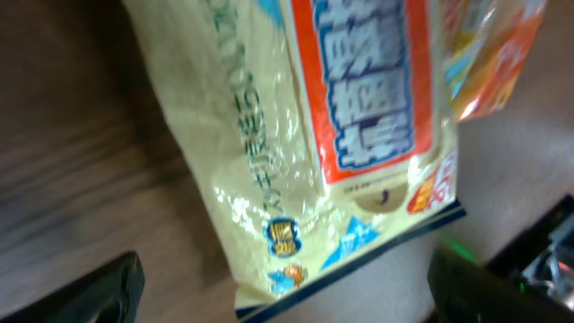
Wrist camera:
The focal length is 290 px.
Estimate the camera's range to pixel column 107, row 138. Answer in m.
0.096
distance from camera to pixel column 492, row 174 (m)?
0.261
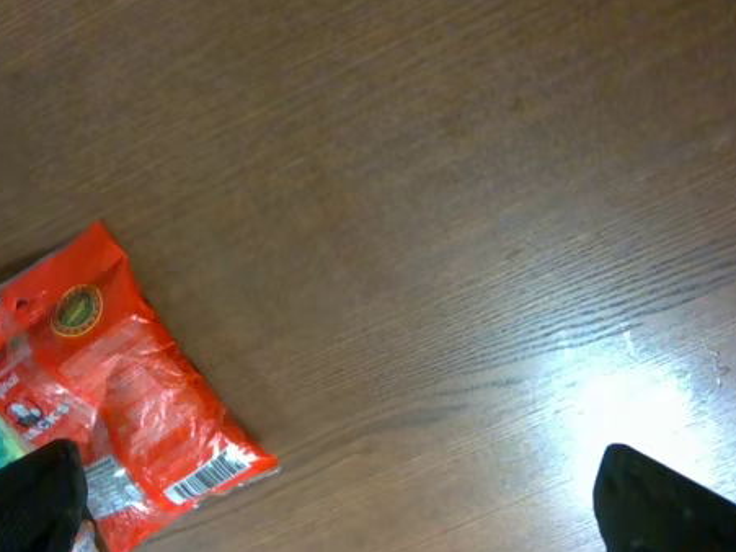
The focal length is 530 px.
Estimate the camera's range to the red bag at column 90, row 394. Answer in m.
0.262
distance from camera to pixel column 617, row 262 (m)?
0.307
